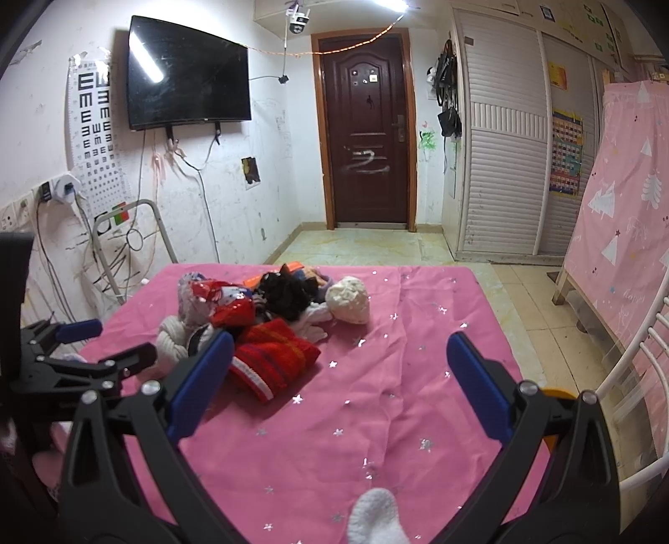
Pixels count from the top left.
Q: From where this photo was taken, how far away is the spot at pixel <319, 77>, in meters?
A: The spot at pixel <319, 77> sits about 1.909 m away.
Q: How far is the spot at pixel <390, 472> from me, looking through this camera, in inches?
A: It's about 5.4 in away.
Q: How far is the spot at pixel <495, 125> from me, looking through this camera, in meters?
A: Roughly 1.349 m.
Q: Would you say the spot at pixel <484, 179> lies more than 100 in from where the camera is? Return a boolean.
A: false
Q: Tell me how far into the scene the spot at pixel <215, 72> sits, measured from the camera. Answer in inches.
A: Roughly 38.6 in.
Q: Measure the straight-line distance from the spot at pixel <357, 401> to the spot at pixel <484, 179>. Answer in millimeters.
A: Looks like 1840 mm.
